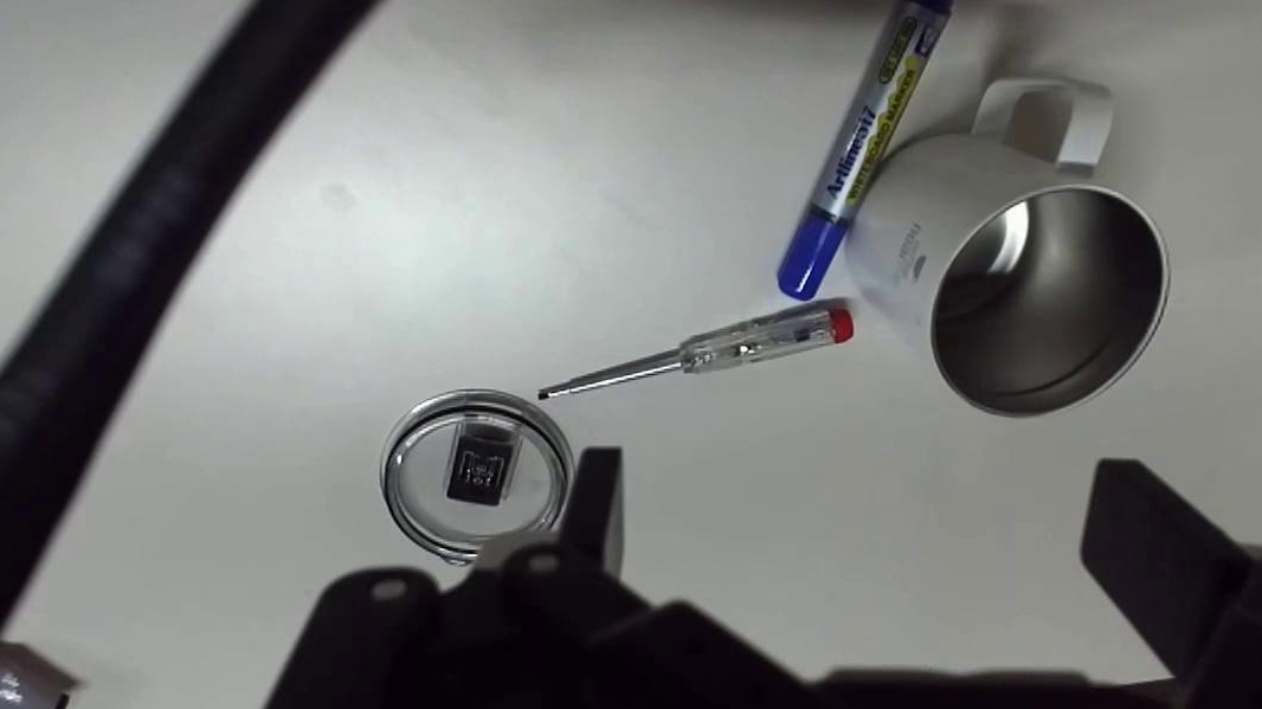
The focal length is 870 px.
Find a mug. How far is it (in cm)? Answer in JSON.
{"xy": [1005, 257], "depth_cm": 37.9}
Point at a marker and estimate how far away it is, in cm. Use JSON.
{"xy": [921, 14], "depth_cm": 32.3}
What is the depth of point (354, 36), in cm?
31.0
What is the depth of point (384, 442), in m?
0.382
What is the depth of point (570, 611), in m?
0.105
